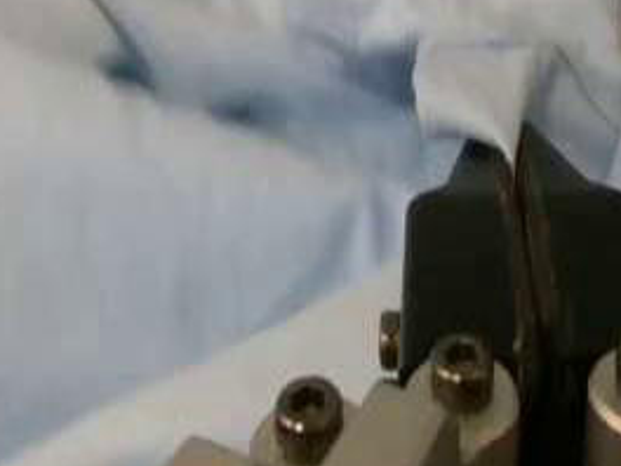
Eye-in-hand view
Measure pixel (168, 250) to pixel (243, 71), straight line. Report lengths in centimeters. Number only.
5.2

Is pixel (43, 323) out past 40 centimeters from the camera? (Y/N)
N

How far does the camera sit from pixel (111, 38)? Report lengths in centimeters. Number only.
25.6

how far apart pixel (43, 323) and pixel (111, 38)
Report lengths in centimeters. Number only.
7.2

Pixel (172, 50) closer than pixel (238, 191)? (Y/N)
N

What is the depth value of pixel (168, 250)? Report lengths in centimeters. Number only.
22.3

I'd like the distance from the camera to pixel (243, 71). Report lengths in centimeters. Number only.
24.7

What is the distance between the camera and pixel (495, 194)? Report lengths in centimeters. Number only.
12.0

